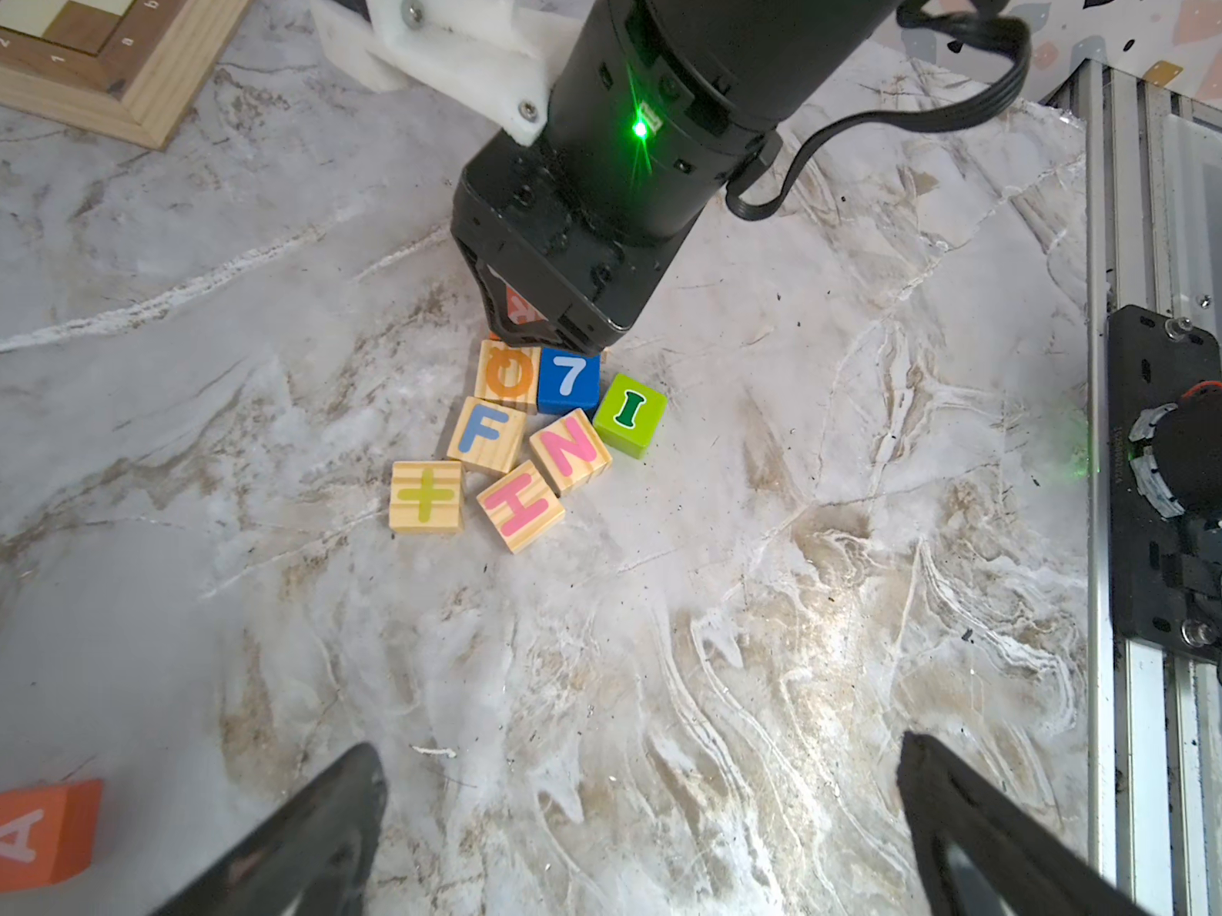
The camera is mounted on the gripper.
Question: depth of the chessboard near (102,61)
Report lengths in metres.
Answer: 0.248

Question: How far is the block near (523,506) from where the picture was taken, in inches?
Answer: 9.4

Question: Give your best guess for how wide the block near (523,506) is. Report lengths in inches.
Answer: 1.1

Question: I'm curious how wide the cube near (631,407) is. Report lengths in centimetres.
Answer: 2.9

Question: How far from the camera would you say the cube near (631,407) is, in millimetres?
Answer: 254

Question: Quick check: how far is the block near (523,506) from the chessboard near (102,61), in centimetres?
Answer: 28.6

